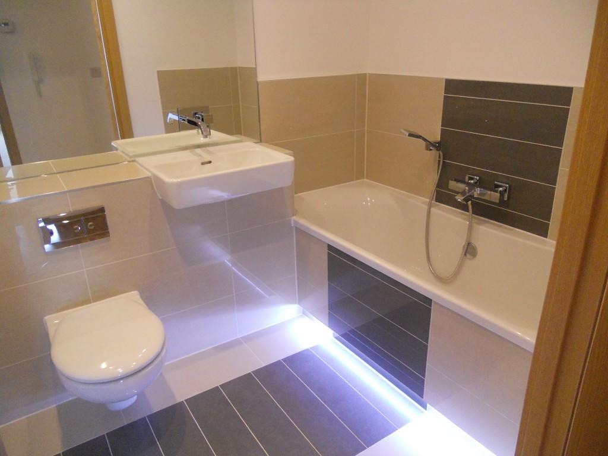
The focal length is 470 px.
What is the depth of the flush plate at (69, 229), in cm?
173.7
